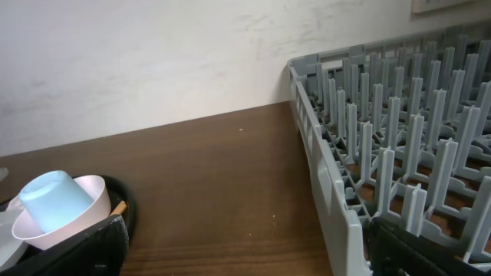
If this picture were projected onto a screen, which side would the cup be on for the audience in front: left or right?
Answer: left
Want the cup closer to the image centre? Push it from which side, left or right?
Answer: left
